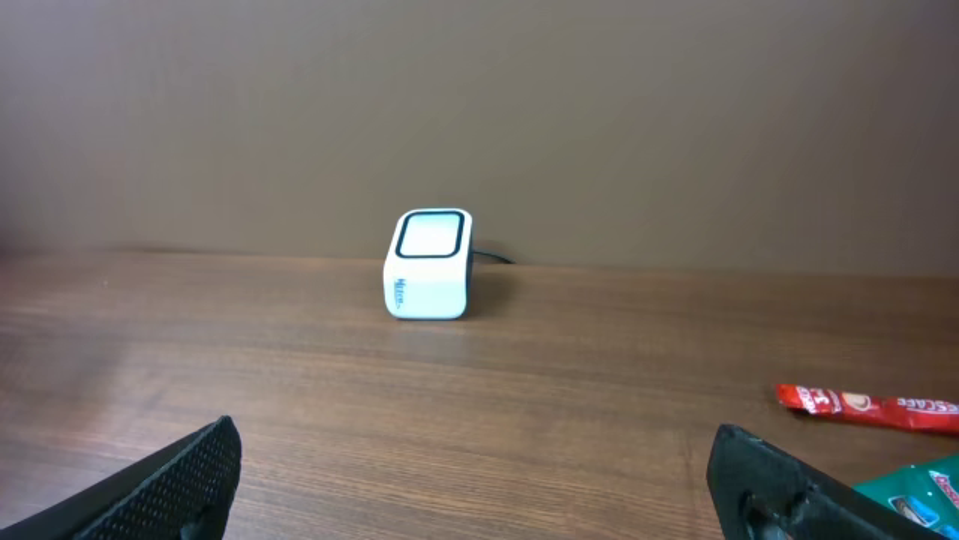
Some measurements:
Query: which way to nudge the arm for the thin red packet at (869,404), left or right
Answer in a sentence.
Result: Relative to my fingers, the thin red packet at (869,404) is on my right.
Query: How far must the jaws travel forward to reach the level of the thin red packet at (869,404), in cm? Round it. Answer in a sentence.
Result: Ignoring sideways offset, the thin red packet at (869,404) is ahead of the fingertips along the gripper's pointing direction by 21 centimeters.
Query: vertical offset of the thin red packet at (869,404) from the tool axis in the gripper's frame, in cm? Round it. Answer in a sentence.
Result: For the arm to point straight at the thin red packet at (869,404), its up/down shift in the gripper frame is 17 centimeters down.
